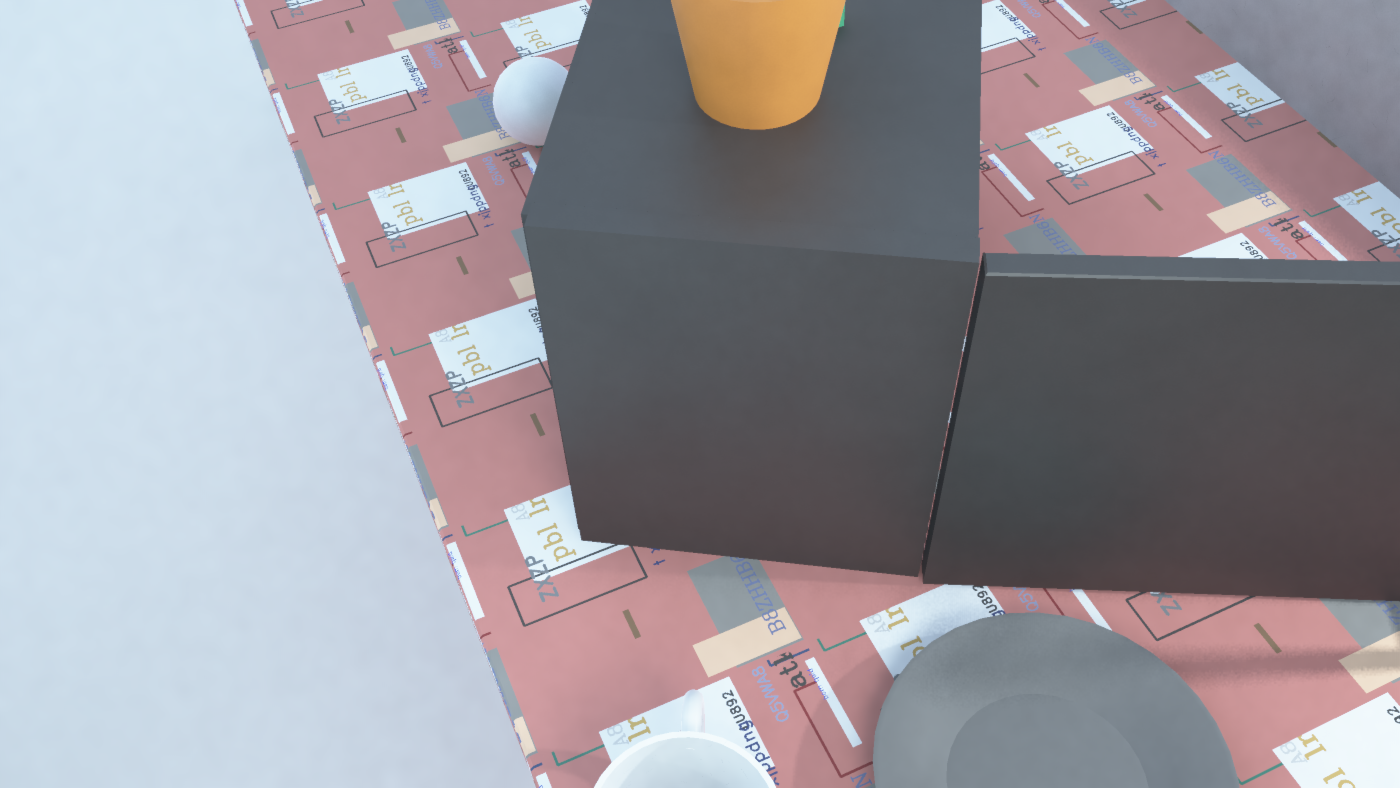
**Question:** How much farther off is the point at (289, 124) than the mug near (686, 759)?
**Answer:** Roughly 411 millimetres farther from the camera.

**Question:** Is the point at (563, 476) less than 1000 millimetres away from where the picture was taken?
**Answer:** Yep

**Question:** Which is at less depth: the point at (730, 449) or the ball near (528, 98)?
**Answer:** The point at (730, 449) is nearer the lens.

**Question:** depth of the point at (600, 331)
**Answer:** The camera is 634 millimetres from the point at (600, 331).

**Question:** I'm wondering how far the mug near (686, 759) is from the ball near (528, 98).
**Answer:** My estimate is 534 millimetres.

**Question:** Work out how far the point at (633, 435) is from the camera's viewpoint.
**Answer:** Looks like 697 millimetres.

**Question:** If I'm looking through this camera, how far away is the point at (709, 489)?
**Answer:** It's 726 millimetres away.

